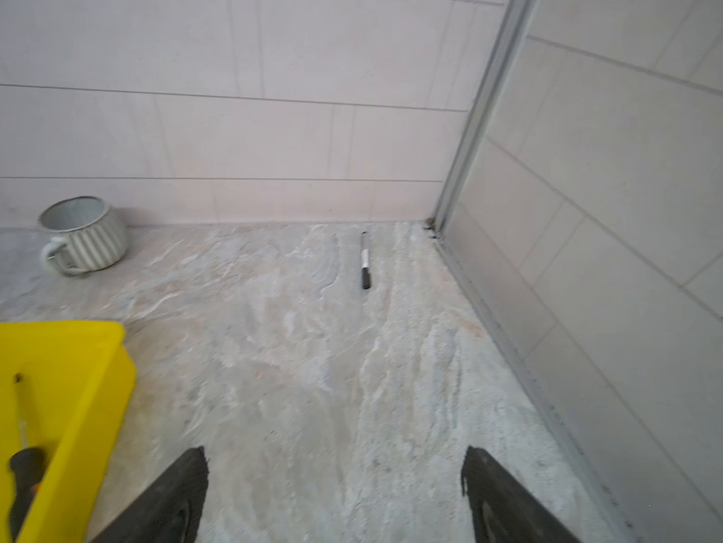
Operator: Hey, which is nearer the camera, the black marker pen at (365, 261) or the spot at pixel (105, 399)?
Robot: The spot at pixel (105, 399).
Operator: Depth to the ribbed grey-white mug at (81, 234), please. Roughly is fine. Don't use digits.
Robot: Thirty-nine centimetres.
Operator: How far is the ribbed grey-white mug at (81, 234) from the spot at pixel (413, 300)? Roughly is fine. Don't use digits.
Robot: Forty-eight centimetres.
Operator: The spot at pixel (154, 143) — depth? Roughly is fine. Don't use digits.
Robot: Forty-five centimetres.
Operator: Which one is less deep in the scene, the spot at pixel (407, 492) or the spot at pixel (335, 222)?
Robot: The spot at pixel (407, 492).
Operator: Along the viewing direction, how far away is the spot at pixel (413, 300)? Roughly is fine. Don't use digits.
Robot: Forty-eight centimetres.
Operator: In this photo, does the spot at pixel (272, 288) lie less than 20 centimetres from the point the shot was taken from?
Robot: No.
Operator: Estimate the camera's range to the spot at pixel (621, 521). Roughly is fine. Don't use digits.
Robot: Thirty-three centimetres.
